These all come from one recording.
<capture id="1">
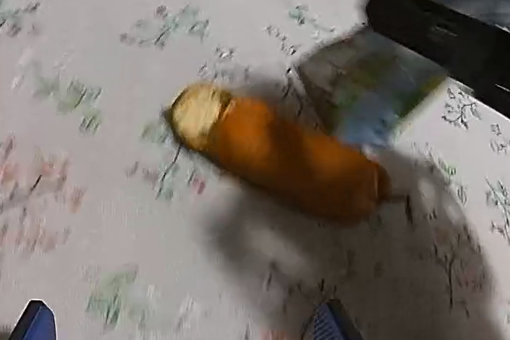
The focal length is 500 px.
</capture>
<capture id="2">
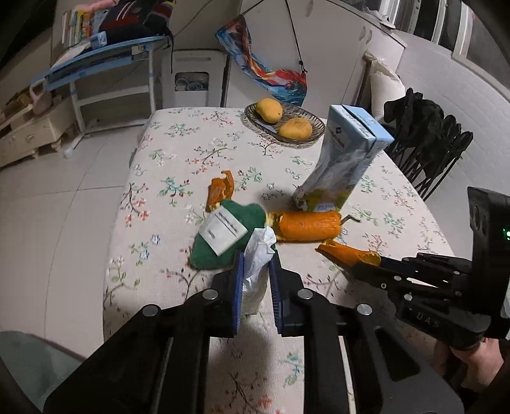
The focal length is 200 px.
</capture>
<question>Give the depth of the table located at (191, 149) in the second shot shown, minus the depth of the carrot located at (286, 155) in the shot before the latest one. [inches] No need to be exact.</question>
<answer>2 inches.</answer>
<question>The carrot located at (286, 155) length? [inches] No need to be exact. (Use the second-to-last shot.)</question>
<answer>4 inches.</answer>
